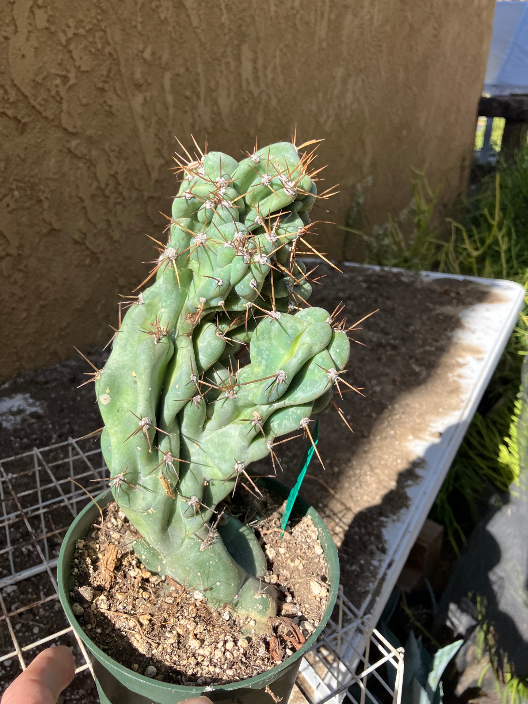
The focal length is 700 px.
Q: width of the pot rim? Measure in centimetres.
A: 14.5
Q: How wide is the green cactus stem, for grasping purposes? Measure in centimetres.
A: 11.5
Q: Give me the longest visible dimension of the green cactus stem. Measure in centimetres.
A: 23.0
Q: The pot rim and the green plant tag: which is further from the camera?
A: green plant tag
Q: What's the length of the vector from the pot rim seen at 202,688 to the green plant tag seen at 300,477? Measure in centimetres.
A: 12.3
